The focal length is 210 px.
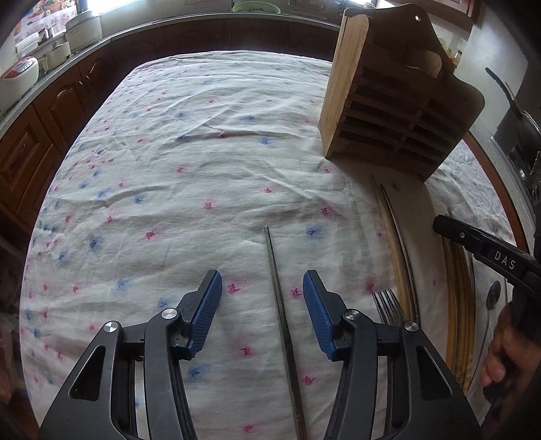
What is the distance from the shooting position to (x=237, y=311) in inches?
4.52

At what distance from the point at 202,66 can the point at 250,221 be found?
32.0cm

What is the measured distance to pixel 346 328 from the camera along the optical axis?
0.072 m

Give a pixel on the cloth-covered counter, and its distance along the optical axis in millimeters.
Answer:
(189, 162), 167 millimeters

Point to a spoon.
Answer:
[492, 298]

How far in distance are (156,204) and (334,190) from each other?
14.3 cm

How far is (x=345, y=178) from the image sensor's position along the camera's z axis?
17.4 cm

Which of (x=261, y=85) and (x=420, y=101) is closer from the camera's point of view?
(x=420, y=101)

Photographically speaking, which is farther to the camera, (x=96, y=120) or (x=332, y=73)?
(x=96, y=120)

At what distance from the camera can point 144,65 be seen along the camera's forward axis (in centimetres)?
30.2

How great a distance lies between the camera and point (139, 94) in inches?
9.19

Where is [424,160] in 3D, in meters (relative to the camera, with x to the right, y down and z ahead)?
(0.176, -0.067, 0.166)

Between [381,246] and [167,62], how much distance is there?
47.4 centimetres

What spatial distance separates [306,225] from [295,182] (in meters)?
0.039

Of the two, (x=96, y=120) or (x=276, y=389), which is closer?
(x=276, y=389)

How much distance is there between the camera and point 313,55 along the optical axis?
3.002 ft

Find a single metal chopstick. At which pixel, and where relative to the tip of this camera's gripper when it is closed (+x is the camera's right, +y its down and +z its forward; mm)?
(281, 311), offset (13, 19, -14)

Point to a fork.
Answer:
[389,305]

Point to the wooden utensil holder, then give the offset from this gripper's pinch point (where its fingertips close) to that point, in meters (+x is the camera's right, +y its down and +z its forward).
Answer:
(389, 112), offset (0.107, -0.125, 0.000)

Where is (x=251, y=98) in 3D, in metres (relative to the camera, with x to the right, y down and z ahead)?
(-0.011, -0.153, 0.227)

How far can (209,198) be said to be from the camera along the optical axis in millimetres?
151

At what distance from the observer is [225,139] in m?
0.184
